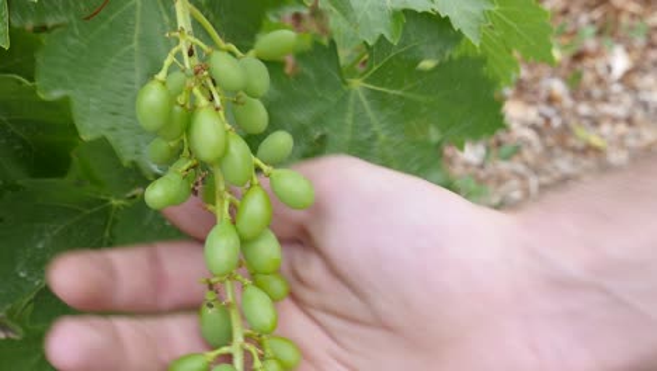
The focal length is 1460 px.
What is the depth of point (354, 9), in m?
0.51
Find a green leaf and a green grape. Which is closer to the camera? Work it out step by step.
Green leaf: at (389, 100), depth: about 56.4 cm
Green grape: at (207, 135), depth: about 44.8 cm
Comparison: 44.8 < 56.4
Closer to the camera: green grape
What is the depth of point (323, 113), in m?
0.56
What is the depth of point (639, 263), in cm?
50.4
